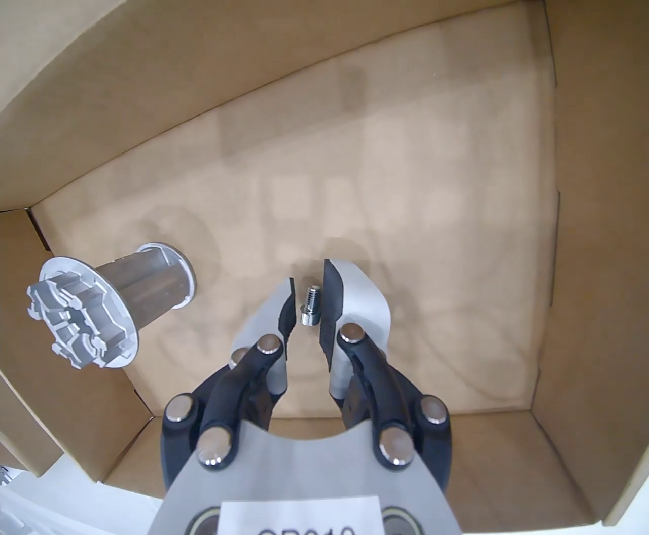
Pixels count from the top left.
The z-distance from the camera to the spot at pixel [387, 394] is 6.9 centimetres.
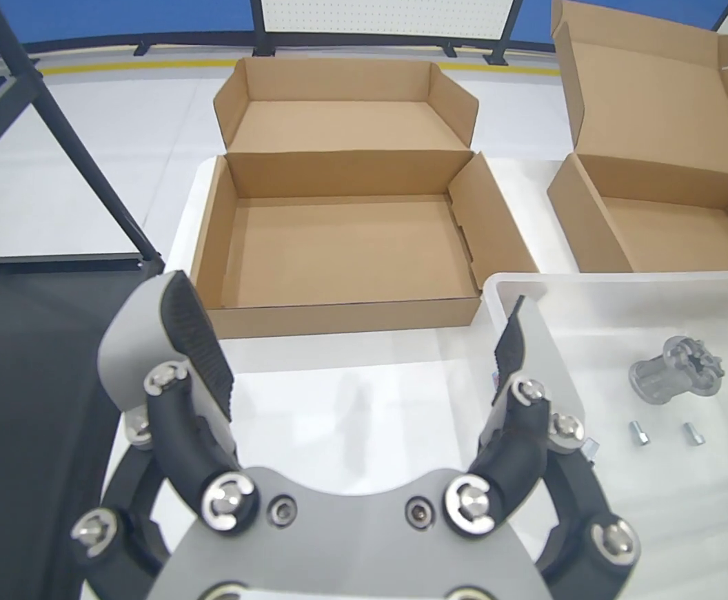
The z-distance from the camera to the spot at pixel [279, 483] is 6.5 centimetres.
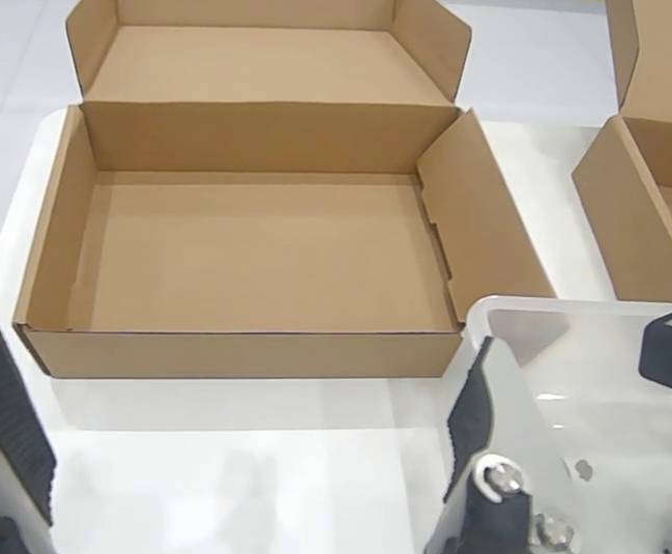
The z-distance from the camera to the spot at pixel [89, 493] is 25.4 centimetres.
